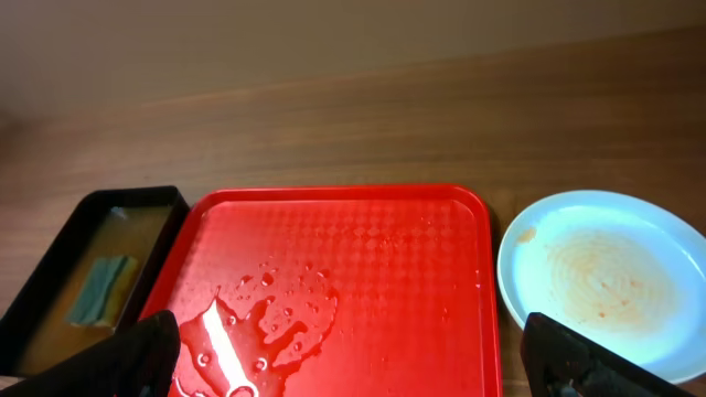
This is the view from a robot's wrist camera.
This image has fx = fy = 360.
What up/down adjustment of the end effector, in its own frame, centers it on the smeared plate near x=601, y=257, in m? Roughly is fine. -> 0.13 down
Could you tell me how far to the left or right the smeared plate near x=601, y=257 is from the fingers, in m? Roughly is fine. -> 0.25 to the right
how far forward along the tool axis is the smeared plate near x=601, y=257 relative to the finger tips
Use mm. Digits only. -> 229
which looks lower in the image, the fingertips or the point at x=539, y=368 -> the point at x=539, y=368
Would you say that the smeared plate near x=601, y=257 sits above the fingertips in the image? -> yes
